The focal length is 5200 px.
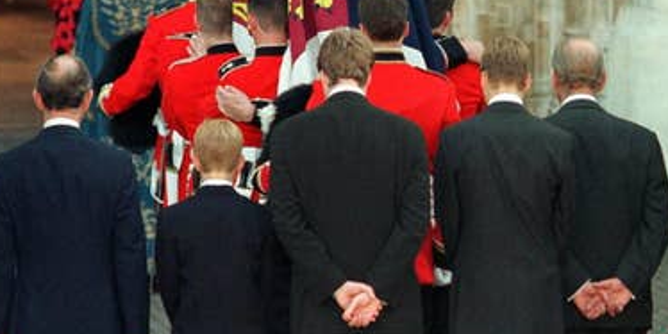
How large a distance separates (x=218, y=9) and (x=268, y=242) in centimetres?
269

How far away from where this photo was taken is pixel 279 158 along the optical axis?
56.1ft

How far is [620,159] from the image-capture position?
17629 millimetres

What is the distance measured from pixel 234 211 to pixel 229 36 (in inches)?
113

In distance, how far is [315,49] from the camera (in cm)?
1944

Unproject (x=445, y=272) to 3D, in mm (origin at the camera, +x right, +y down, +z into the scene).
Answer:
(394, 372, 18327)

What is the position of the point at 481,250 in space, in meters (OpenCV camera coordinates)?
(0.49, 0.28, 17.12)

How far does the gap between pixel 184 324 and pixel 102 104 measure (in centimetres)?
466

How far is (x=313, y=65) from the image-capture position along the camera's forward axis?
19.2m

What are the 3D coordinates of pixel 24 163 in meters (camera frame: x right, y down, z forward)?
(-1.02, -0.01, 17.08)

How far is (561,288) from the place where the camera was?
56.9 feet

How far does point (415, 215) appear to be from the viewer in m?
17.0

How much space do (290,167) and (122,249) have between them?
61 cm

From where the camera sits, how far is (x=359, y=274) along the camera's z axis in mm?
16967

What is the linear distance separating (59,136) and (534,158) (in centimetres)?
157

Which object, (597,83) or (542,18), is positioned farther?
(542,18)

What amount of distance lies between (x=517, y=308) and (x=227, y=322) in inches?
40.7

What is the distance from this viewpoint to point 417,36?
63.2ft

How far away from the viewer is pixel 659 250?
17596 millimetres

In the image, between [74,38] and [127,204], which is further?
[74,38]
